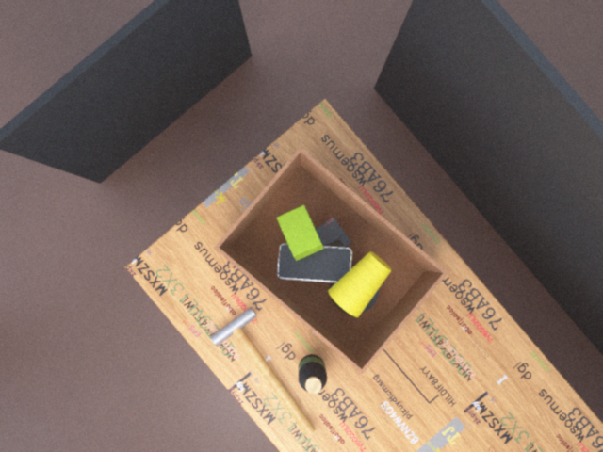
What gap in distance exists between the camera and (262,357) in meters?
1.680

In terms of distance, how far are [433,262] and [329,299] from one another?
305mm

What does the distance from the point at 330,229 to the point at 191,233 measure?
318 mm

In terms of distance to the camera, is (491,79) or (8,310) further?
(8,310)

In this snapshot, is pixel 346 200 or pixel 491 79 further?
pixel 346 200

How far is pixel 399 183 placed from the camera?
233.2cm

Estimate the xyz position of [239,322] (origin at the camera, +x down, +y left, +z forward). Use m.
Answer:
(0.212, 0.136, 1.675)

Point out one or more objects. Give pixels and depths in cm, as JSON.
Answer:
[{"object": "hammer", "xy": [262, 364], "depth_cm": 167.3}, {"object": "bottle", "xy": [312, 373], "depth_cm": 151.9}]

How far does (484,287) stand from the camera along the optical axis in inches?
67.11

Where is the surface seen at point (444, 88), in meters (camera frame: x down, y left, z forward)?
(-0.316, -0.329, 1.758)

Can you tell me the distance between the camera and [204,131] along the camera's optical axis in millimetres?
2337

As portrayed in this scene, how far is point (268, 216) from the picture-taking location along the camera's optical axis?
5.598 ft

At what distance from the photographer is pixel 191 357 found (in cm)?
231.3

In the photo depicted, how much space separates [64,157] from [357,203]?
787 millimetres

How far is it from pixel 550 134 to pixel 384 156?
0.943 m

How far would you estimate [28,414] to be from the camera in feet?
7.567

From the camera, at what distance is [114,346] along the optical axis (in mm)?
2314

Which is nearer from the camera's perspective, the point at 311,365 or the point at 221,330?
the point at 311,365
